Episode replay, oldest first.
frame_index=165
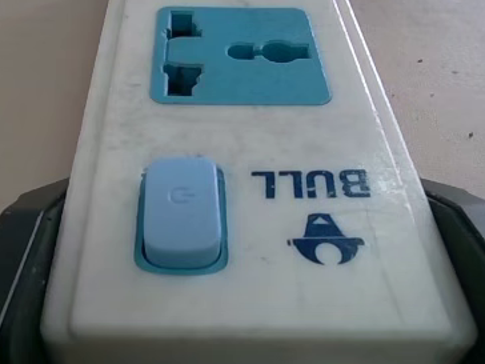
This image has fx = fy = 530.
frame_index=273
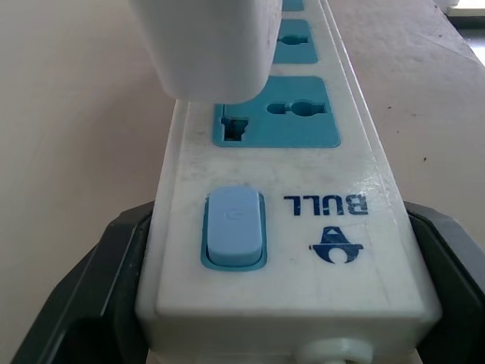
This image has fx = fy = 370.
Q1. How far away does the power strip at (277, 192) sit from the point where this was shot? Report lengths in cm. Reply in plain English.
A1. Roughly 8.4 centimeters from the viewpoint.

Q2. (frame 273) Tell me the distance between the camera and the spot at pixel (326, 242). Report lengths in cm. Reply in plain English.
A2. About 7.5 centimeters from the camera.

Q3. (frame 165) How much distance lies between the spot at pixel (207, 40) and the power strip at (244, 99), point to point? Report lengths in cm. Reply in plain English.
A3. Close to 2.0 centimeters.

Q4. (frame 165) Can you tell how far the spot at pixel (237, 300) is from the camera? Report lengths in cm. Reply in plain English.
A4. It's 6.9 centimeters away.

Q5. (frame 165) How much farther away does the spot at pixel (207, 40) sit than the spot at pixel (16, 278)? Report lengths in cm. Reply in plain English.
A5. Around 4.2 centimeters deeper.

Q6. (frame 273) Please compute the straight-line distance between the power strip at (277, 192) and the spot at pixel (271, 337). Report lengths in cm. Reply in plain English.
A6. 3.1 centimeters

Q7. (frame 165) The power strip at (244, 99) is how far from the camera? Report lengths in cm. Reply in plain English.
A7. About 9.4 centimeters.

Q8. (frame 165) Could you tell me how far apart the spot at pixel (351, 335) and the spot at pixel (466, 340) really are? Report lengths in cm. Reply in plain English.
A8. Around 1.5 centimeters, point to point.

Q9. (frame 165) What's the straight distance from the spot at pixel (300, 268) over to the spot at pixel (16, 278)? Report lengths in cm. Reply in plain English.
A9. Roughly 3.7 centimeters in a straight line.

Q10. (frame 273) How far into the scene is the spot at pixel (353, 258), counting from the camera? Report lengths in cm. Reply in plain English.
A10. It's about 7.3 centimeters away.

